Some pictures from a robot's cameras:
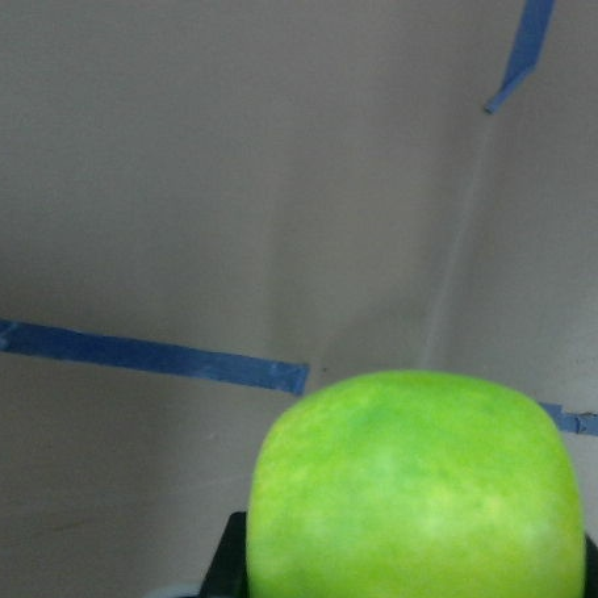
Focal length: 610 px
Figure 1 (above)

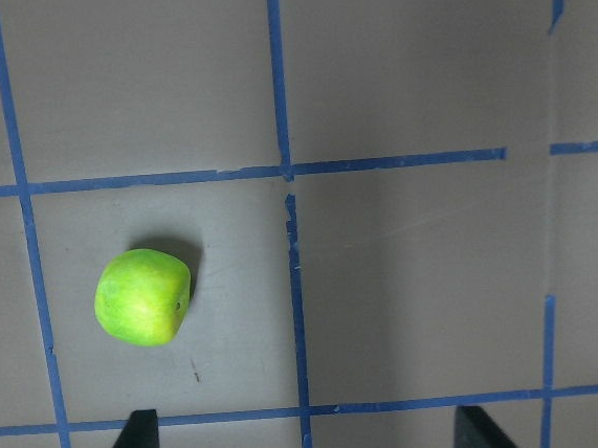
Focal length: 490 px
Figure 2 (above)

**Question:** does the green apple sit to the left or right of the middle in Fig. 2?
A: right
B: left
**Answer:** B

